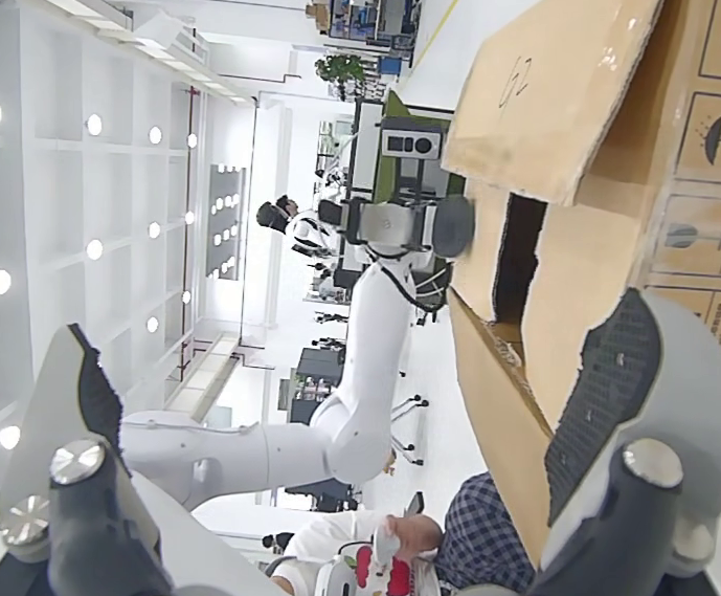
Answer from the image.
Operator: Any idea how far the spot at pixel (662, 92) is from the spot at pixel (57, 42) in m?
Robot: 6.10 m
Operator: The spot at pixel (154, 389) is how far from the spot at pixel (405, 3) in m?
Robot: 5.65 m
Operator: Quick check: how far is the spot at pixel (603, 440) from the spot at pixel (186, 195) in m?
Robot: 7.60 m
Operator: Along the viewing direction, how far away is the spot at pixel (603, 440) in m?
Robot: 0.08 m
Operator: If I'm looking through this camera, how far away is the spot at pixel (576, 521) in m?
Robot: 0.08 m
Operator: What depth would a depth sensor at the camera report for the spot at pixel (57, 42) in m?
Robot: 4.81 m
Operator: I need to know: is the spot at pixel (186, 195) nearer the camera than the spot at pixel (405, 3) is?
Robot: No
